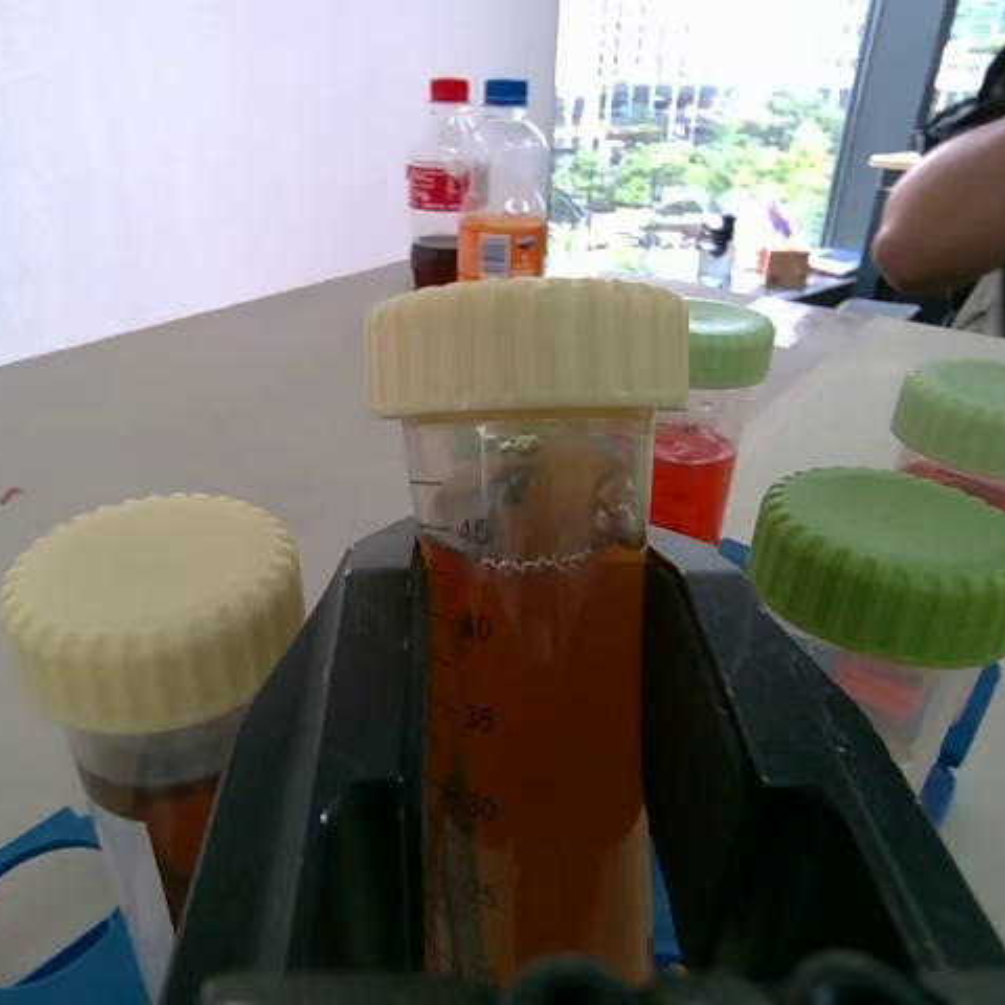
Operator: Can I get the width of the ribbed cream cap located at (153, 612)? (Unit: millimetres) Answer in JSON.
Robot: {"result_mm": 37}
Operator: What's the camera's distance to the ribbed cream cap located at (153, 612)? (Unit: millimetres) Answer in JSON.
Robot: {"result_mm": 99}
